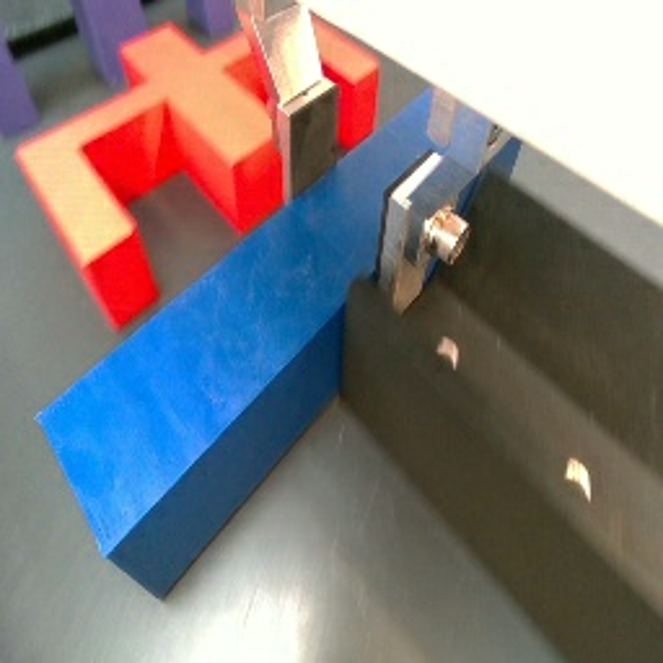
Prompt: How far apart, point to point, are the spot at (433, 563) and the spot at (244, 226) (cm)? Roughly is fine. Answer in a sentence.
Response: The 3D distance between the spot at (433, 563) and the spot at (244, 226) comes to 13 cm.

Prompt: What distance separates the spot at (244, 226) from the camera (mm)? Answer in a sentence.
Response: The camera is separated from the spot at (244, 226) by 190 mm.

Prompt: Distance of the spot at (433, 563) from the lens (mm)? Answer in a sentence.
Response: The spot at (433, 563) appears at a camera distance of 126 mm.

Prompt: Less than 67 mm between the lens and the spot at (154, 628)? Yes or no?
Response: No.

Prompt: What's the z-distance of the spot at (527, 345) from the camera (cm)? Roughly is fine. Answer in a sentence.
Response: The spot at (527, 345) is at a depth of 15 cm.

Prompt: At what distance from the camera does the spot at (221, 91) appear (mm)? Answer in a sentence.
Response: From the viewpoint of this photo, the spot at (221, 91) is 191 mm away.

